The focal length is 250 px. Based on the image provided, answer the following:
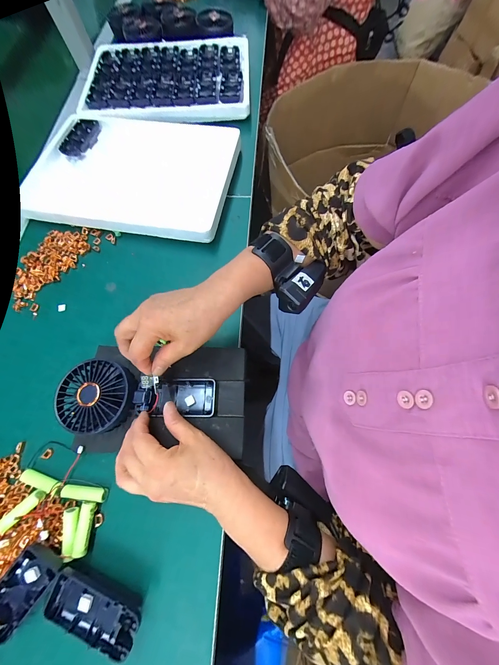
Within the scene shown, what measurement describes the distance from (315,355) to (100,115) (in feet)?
1.992

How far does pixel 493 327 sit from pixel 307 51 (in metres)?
0.976

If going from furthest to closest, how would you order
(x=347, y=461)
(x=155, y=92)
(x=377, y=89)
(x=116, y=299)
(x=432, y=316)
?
(x=377, y=89), (x=155, y=92), (x=116, y=299), (x=347, y=461), (x=432, y=316)

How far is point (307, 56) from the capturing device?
728mm

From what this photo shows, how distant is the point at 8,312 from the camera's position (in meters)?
0.386

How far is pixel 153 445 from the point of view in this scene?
0.815ft

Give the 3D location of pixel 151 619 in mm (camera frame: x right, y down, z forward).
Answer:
(-102, 299, 263)

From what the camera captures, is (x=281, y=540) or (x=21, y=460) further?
(x=21, y=460)

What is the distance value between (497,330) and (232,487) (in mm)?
234

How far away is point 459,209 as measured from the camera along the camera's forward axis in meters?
0.167

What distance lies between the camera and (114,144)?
49.0 centimetres

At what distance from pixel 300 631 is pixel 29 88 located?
1536 millimetres

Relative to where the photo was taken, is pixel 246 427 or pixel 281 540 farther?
pixel 246 427

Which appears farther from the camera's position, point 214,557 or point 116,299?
point 116,299

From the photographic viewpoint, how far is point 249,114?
49.6cm

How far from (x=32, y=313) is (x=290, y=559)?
46.6 centimetres

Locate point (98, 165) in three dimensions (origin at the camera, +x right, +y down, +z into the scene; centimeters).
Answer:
(-29.4, -32.6, 49.3)

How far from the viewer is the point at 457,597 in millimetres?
136

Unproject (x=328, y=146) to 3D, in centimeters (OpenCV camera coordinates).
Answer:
(27.4, -64.4, 87.5)

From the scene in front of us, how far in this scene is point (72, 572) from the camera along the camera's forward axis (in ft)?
0.838

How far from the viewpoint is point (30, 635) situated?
0.259 m

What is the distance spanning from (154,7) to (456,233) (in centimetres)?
84.2

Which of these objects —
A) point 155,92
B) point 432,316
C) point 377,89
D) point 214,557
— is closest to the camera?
point 432,316
